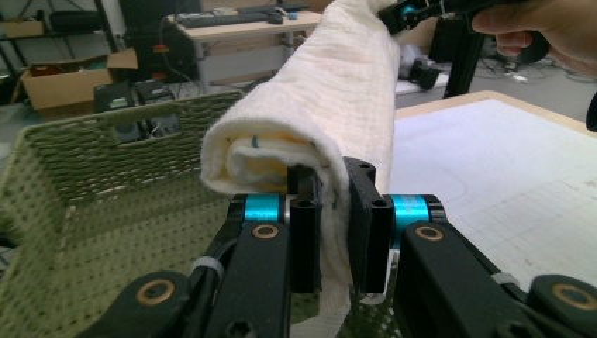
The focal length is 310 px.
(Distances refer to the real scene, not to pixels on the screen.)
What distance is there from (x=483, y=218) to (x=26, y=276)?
1.612ft

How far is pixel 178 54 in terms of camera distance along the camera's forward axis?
7.966ft

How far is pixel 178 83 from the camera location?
100.95 inches

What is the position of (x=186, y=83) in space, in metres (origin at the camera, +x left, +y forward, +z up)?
(0.944, 2.589, 0.716)

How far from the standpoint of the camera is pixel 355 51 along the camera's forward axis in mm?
223

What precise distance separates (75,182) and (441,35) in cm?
326.7

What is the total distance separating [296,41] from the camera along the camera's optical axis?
2.206 m

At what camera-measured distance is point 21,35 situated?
7.612ft

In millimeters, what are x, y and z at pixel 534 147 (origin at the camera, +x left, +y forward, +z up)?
(-420, 535, 37)

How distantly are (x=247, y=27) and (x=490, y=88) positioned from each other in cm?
208.5

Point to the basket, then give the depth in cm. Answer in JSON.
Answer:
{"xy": [90, 196], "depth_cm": 41.3}

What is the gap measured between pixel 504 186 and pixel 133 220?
0.513m

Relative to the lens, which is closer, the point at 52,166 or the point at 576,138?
the point at 52,166

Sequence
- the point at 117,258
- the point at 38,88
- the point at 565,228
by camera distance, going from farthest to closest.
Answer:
the point at 38,88, the point at 565,228, the point at 117,258

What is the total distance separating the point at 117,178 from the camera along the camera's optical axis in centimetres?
41.8

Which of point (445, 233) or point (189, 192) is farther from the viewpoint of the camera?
point (189, 192)

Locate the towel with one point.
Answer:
[331,99]

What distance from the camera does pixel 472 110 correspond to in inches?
26.28

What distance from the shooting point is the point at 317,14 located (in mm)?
1704
